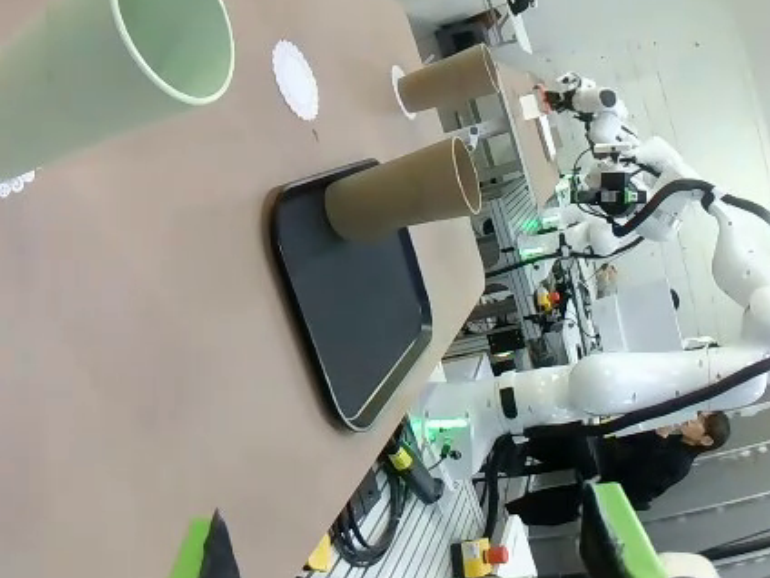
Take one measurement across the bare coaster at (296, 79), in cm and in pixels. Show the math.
Real size ≈ 10.1 cm
Edges: (278, 40), (313, 121)
Size in the image = √((313 − 278)² + (121 − 40)²) = 88 px
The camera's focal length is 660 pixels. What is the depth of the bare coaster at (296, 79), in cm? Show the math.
Distance from the camera = focal length × real size ÷ size in the image = 660 × 10.1 ÷ 88 = 75.8 cm
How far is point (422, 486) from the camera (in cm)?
105.3
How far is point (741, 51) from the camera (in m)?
4.332
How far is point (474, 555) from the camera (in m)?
1.203
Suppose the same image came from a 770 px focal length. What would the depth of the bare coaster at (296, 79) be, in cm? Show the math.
Distance from the camera = focal length × real size ÷ size in the image = 770 × 10.1 ÷ 88 = 88.4 cm
